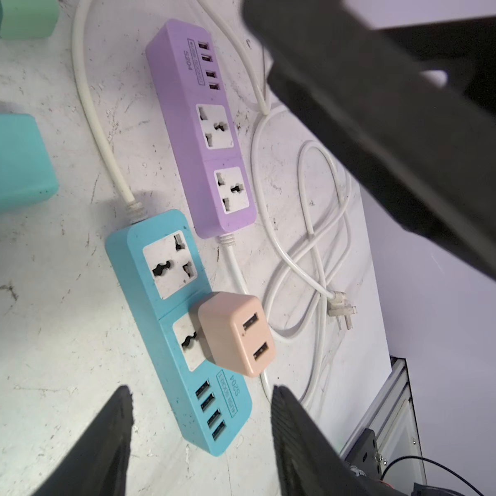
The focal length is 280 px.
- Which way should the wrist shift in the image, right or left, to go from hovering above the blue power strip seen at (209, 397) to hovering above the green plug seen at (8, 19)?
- Left
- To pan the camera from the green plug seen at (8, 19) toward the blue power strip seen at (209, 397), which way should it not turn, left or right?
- Left
